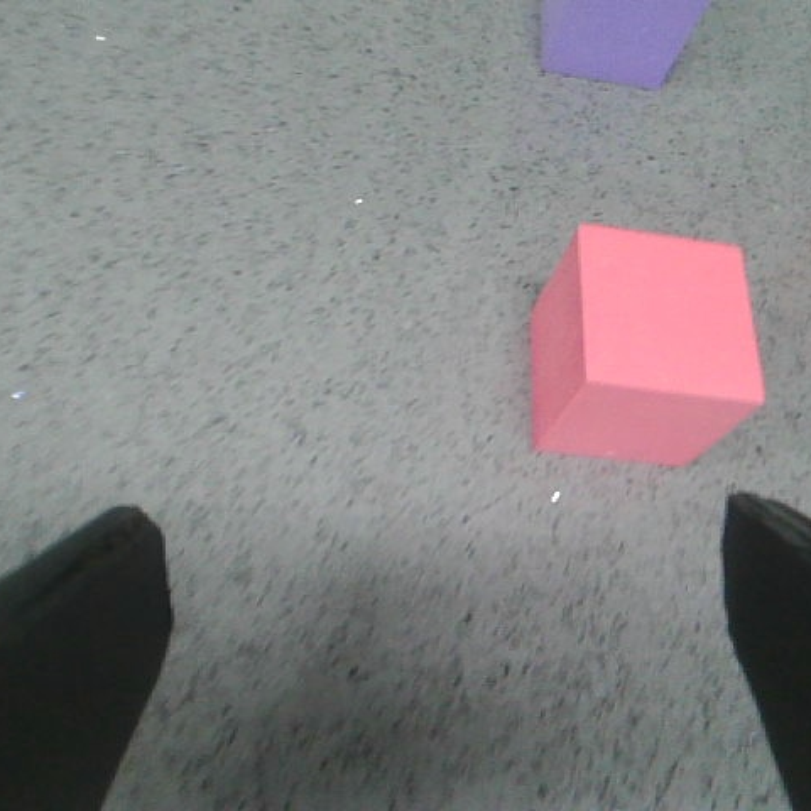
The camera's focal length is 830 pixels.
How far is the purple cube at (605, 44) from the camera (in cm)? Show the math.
Actual size ≈ 6.3 cm
Edge pixels: (543, 44), (683, 44)
Apparent size = 683 - 543 = 140 px
Depth = focal length × actual size / apparent size = 830 × 6.3 / 140 = 37.4 cm
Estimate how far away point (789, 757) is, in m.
0.102
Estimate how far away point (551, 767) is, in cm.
26.1
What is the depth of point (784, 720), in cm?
10.2
